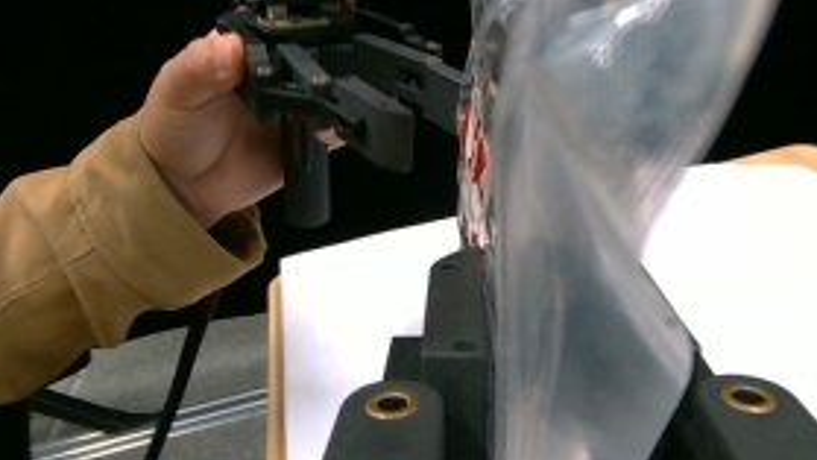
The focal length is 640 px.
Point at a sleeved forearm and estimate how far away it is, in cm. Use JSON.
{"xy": [10, 285], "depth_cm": 35.7}
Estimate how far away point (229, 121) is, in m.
0.319
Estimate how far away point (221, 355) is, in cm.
159.3
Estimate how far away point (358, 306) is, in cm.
50.4
